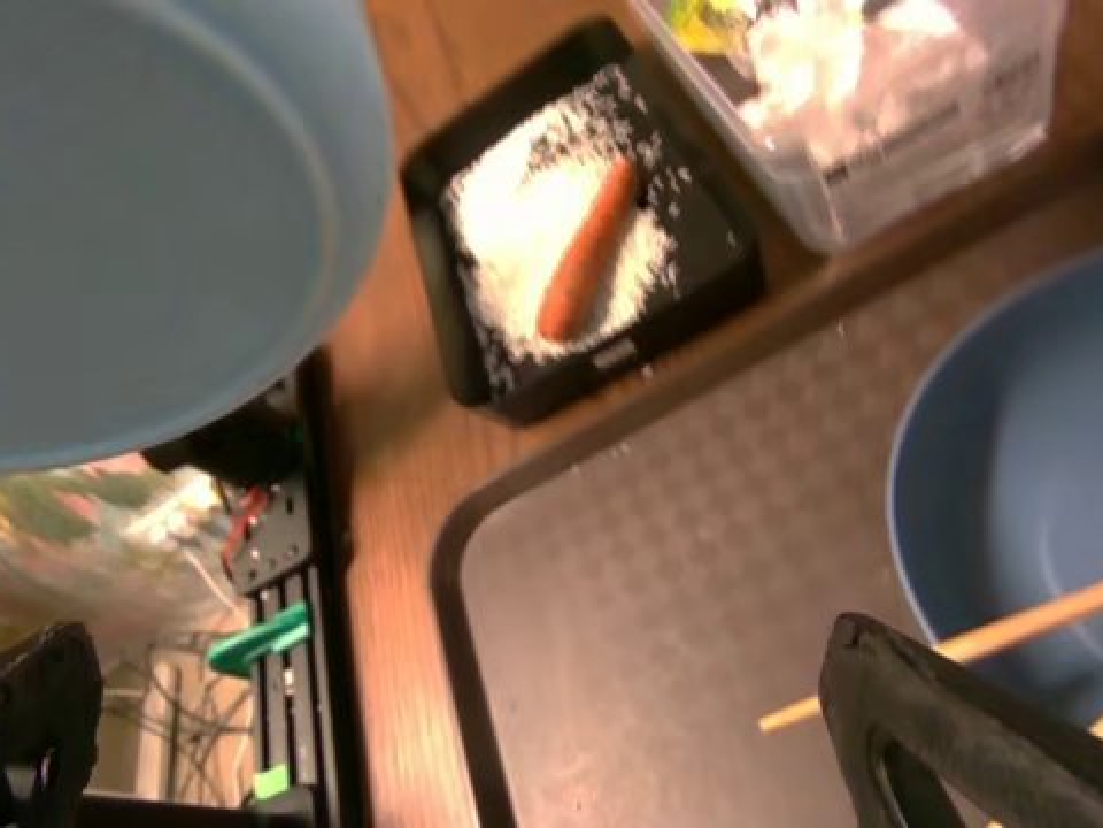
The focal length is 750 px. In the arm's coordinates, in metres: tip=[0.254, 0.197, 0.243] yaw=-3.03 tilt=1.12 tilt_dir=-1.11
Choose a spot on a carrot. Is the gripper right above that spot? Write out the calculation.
Carrot: pixel (591, 251)
Going straight down, the gripper lands at: (842, 820)
Gap right in the image ≈ -0.056 m
Gap up in the image ≈ 0.297 m
Image right, in the arm's axes = (cos(yaw), sin(yaw)) = (cos(-3.03), sin(-3.03)) = (-0.994, -0.111)
Image up, in the arm's axes = (-sin(yaw), cos(yaw)) = (0.111, -0.994)
Move = gap right × image right + gap up × image up = -0.056 × (-0.994, -0.111) + 0.297 × (0.111, -0.994) = (0.089, -0.289) m
New position = tip + move = (0.254, 0.197) + (0.089, -0.289) = (0.343, -0.092) m
Distance to move = √(0.089² + (-0.289)²) = 0.302 m
Lined up (within 0.02 m)? 0.302 ≥ 0.02, so no
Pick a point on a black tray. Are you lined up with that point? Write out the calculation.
Black tray: pixel (718, 284)
Going straight down, the gripper lands at: (842, 820)
Gap right in the image ≈ 0.009 m, after correcting for the viewing angle (in raw pixels, the point is left of the landing spot)
Gap up in the image ≈ 0.231 m
Image right, in the arm's axes = (cos(yaw), sin(yaw)) = (cos(-3.03), sin(-3.03)) = (-0.994, -0.111)
Image up, in the arm's axes = (-sin(yaw), cos(yaw)) = (0.111, -0.994)
Move = gap right × image right + gap up × image up = 0.009 × (-0.994, -0.111) + 0.231 × (0.111, -0.994) = (0.017, -0.231) m
New position = tip + move = (0.254, 0.197) + (0.017, -0.231) = (0.271, -0.034) m
Distance to move = √(0.017² + (-0.231)²) = 0.232 m
Lined up (within 0.02 m)? 0.232 ≥ 0.02, so no
